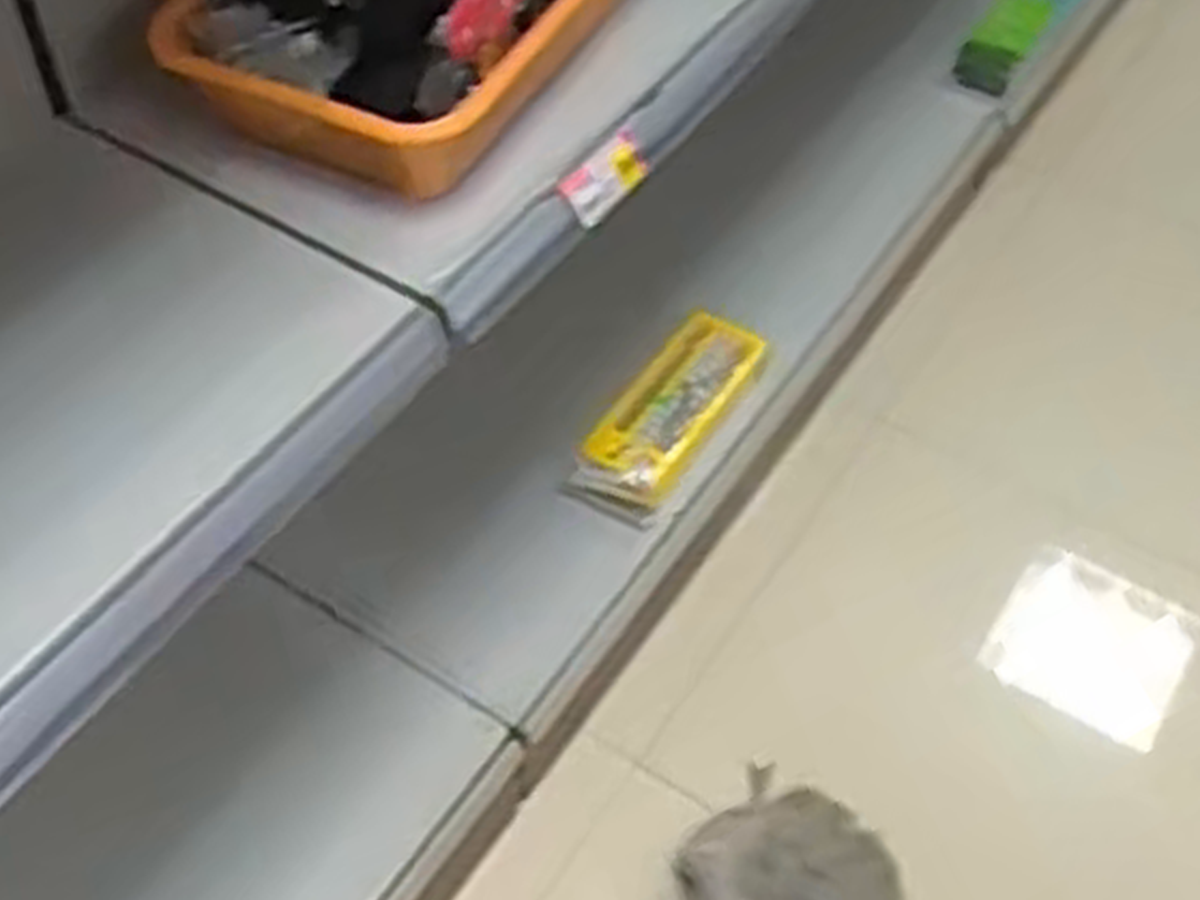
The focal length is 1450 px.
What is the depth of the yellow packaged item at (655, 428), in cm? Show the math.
Endpoints: (733, 321), (598, 502)
Physical span ~ 27.6 cm
Span in pixels = sqrt((733 - 598)**2 + (502 - 321)**2) = 226 px
Distance = focal length * physical span / span in pixels = 1450 * 27.6 / 226 = 177.1 cm
